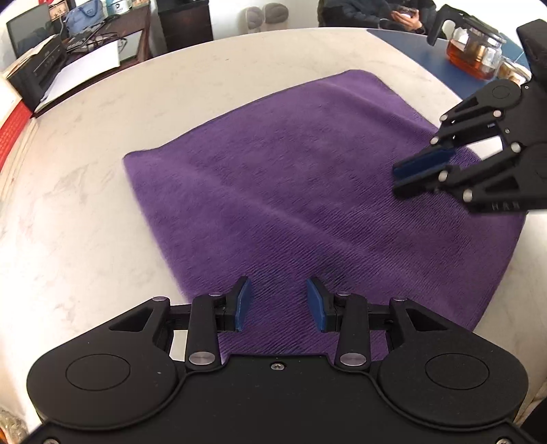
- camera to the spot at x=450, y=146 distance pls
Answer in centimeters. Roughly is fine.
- 17 cm
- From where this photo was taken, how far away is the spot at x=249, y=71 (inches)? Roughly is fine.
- 13 in
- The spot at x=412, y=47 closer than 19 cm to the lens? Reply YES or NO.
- NO
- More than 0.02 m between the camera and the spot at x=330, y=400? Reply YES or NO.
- YES
